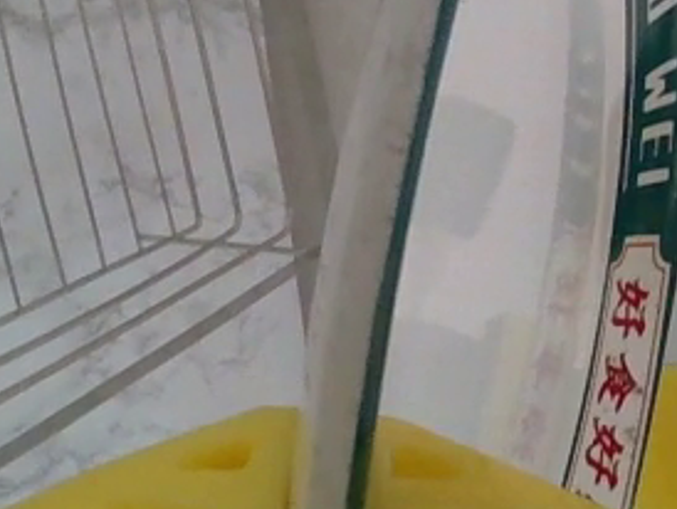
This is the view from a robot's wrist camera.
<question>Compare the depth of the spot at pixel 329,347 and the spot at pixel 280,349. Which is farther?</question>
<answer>spot at pixel 280,349</answer>
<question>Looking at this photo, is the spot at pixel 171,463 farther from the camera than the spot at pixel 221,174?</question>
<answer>Nope.</answer>
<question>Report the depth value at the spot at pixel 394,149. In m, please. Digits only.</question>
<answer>0.063</answer>
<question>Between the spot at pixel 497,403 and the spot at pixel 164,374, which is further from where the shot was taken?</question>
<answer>spot at pixel 164,374</answer>
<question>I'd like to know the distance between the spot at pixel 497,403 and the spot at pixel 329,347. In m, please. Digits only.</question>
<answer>0.122</answer>
